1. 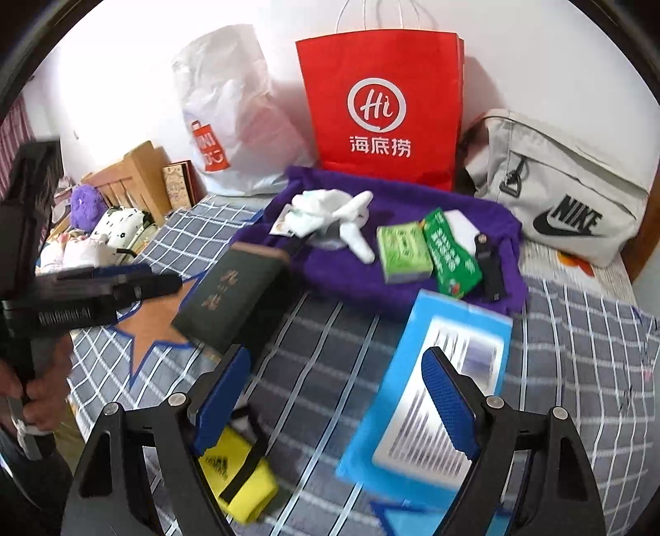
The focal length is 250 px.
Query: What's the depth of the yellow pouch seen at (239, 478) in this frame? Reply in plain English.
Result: It's about 14.3 centimeters away.
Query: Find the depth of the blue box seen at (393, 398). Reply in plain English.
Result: Approximately 15.2 centimeters.
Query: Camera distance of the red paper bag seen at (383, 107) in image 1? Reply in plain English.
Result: It's 28.9 centimeters away.
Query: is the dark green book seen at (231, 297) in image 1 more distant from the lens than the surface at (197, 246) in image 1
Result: No.
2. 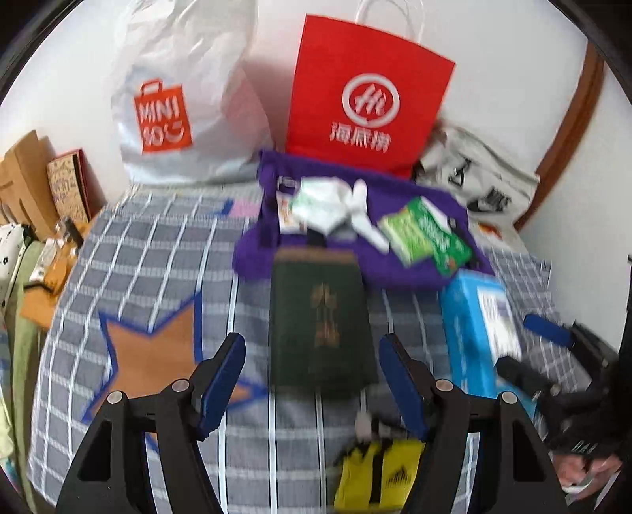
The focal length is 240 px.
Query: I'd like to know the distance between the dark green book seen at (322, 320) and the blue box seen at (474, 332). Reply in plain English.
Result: It's about 16.7 centimeters.
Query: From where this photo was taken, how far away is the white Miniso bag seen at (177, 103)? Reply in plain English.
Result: It's about 19.5 centimeters away.
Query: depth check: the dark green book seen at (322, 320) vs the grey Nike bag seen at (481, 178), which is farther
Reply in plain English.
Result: The grey Nike bag lies farther out.
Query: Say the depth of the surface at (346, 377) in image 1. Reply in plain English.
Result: Roughly 22.3 centimeters.
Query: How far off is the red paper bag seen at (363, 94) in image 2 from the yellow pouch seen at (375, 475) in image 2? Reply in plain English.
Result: 44.1 centimeters or so.
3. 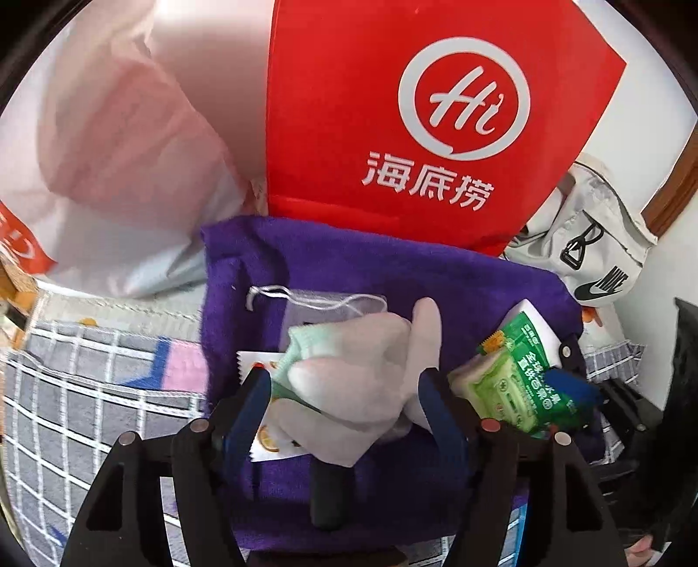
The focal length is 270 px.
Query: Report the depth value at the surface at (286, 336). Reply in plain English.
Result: Close to 17.1 centimeters.
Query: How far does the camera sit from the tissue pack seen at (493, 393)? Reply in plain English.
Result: 16.2 centimeters or so.
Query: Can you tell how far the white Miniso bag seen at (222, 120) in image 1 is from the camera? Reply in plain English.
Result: Somewhere near 30.5 centimeters.
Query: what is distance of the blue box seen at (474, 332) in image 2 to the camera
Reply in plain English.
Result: It's roughly 20.9 centimeters from the lens.
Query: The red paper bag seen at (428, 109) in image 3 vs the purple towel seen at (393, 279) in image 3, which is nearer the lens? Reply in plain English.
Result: The red paper bag, it seems.
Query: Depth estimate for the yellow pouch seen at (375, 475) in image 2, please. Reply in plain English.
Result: Looks like 14.4 centimeters.
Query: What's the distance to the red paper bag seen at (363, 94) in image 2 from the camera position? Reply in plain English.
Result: 27.2 centimeters, roughly.
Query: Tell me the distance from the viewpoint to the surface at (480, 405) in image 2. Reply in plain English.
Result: 6.3 centimeters.
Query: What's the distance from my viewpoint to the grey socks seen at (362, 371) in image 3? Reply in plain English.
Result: 12.9 centimeters.
